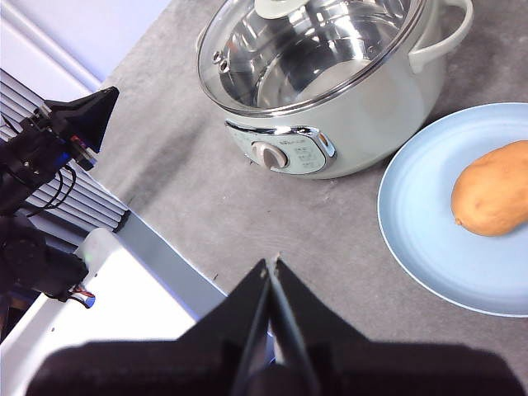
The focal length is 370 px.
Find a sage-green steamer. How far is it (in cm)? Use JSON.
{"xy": [363, 124], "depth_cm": 33.9}
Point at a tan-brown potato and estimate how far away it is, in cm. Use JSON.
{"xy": [493, 189], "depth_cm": 29.2}
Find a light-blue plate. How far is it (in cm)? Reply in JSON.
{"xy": [421, 231], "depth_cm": 35.4}
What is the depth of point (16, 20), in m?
1.138
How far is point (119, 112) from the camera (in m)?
0.711
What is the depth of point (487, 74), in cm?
40.4
